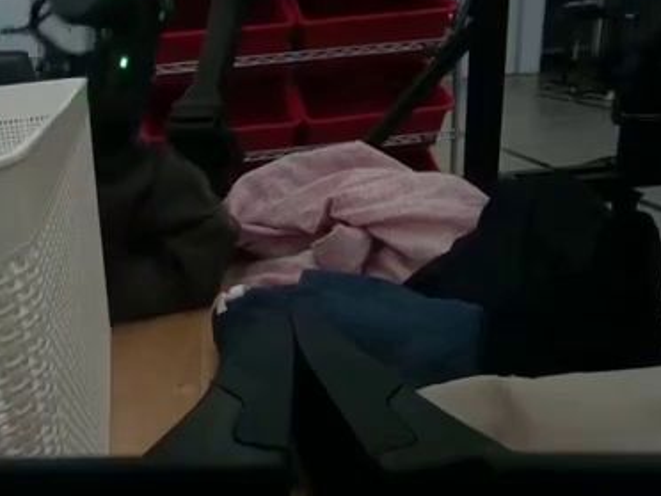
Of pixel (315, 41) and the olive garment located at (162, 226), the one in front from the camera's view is the olive garment located at (162, 226).
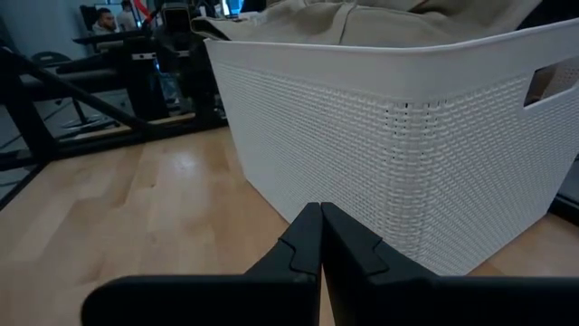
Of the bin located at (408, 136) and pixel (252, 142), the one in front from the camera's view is the bin located at (408, 136).
